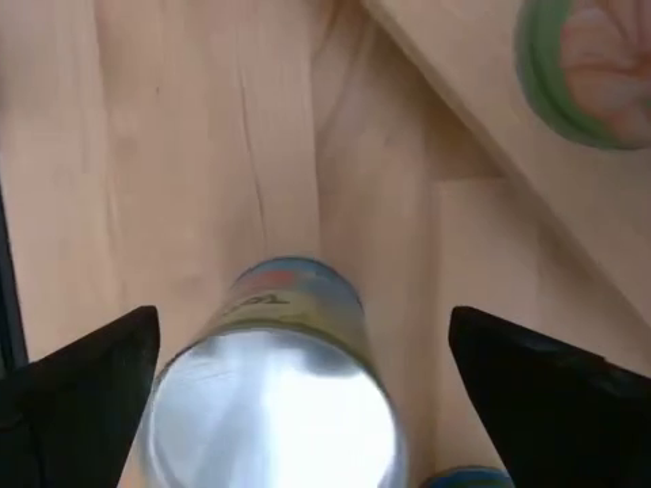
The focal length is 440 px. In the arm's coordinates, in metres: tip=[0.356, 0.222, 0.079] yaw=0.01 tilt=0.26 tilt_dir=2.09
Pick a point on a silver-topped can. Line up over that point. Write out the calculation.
Silver-topped can: pixel (273, 405)
Spot straight below the gripper: (312, 320)
Offset right in the image ≈ -0.008 m
Offset up in the image ≈ -0.020 m
Image right, in the arm's axes = (cos(yaw), sin(yaw)) = (cos(0.01), sin(0.01)) = (1.000, 0.010)
Image up, in the arm's axes = (-sin(yaw), cos(yaw)) = (-0.010, 1.000)
Move = offset right × image right + offset up × image up = -0.008 × (1.000, 0.010) + (-0.020) × (-0.010, 1.000) = (-0.008, -0.020) m
New position = tip + move = (0.356, 0.222) + (-0.008, -0.020) = (0.348, 0.202) m
Distance to move = √((-0.008)² + (-0.020)²) = 0.022 m
Lined up before the move (within 0.02 m)? 0.022 ≥ 0.02, so no
